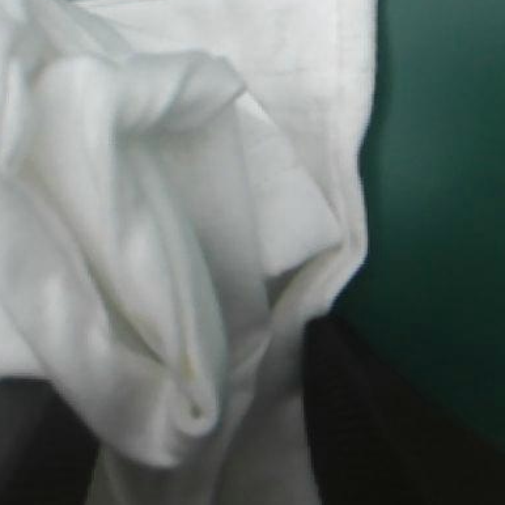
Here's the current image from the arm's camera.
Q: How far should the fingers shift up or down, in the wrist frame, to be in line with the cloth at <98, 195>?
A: 42 millimetres up
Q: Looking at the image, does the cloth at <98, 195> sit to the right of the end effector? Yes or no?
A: no
